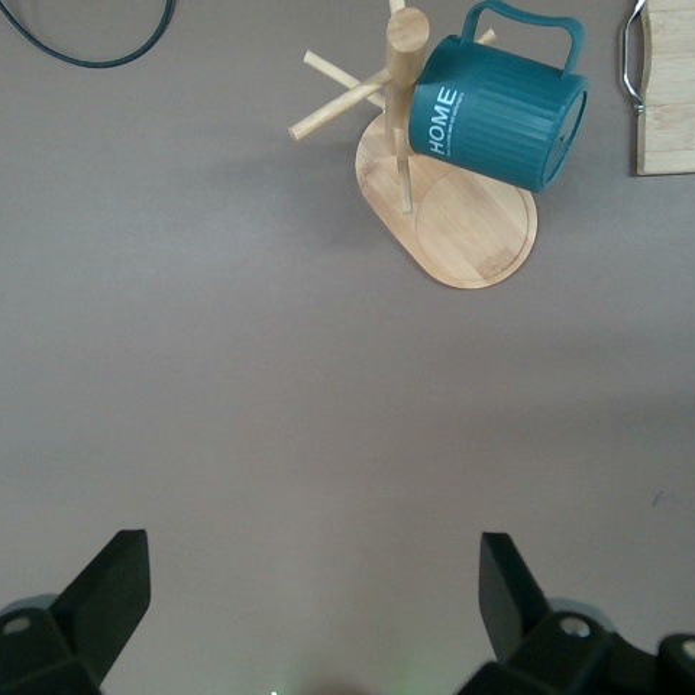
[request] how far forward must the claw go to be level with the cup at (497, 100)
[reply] 0.204 metres.
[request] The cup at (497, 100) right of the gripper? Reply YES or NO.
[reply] YES.
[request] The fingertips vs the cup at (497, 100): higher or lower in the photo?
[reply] Lower.
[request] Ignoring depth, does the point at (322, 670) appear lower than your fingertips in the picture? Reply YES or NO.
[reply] YES.
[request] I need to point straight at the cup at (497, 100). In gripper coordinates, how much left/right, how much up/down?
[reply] Right by 0.103 metres / up by 0.204 metres.
